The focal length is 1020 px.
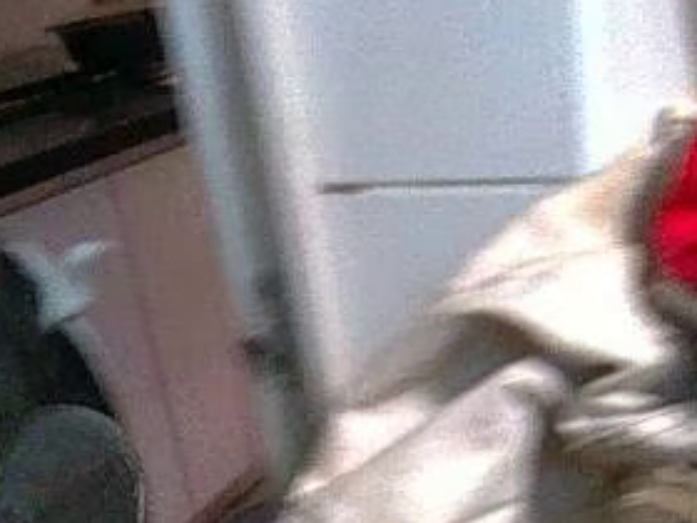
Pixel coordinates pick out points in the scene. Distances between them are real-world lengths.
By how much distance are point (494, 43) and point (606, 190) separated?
0.074 m

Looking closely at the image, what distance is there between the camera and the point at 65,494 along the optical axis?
8.1cm

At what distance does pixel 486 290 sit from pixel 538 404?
4.3 cm

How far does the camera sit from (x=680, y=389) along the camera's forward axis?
0.319m

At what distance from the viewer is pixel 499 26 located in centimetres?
40.5

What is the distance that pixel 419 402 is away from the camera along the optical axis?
13.95 inches

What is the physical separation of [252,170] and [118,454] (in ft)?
1.251

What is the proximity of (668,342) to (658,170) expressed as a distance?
98 millimetres

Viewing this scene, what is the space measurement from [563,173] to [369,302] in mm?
113

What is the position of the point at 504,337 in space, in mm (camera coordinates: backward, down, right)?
(-330, 26, 51)

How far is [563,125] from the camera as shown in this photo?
16.03 inches

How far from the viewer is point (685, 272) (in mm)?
334

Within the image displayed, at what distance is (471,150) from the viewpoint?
427 millimetres

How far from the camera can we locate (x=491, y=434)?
324 mm

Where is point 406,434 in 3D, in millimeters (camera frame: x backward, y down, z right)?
(-350, 62, 21)

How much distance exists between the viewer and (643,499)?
298mm

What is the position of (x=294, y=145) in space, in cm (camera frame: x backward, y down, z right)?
(-46.1, -5.0, -2.4)
